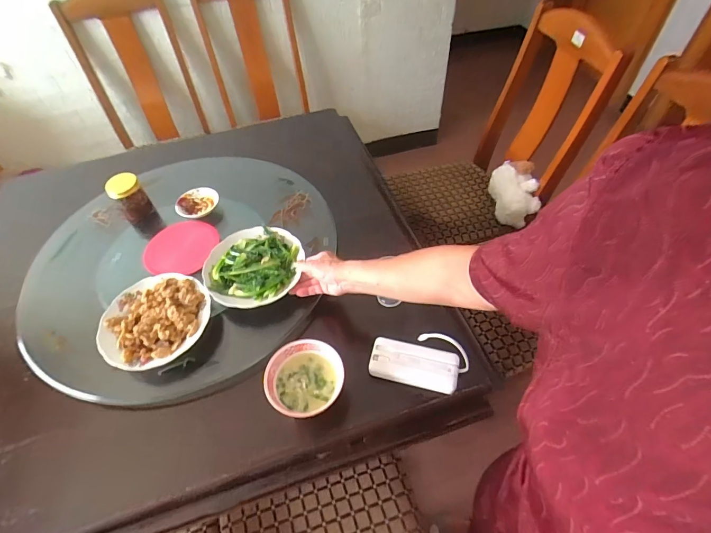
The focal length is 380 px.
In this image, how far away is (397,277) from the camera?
56.2 cm

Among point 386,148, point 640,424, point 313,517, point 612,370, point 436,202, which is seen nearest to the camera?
point 640,424

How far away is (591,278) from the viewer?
23.8 cm

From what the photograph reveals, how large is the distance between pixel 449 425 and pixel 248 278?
18.26 inches

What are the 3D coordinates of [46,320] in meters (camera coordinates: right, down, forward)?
(-0.639, 0.111, 0.791)

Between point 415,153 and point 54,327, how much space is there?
8.116 feet

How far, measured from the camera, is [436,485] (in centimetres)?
127.1

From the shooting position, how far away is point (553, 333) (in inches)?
10.75

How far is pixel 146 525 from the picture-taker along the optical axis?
0.601 m

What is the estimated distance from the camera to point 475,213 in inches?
56.64

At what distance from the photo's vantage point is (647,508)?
0.187 meters

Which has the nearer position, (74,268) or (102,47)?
(74,268)

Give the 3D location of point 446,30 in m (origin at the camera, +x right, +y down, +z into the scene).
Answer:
(0.548, -1.415, 2.297)

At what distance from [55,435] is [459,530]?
44.86 inches

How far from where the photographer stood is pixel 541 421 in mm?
244

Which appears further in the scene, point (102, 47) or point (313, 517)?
point (102, 47)

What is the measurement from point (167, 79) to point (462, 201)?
1784mm

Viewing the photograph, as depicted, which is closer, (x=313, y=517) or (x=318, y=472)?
(x=318, y=472)

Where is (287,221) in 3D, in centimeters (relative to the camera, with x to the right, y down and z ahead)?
(-16.5, -10.8, 92.6)

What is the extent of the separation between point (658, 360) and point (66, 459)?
879 mm

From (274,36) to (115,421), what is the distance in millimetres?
2375

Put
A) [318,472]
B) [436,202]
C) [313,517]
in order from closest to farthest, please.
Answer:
[318,472]
[313,517]
[436,202]

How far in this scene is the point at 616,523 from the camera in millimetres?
202
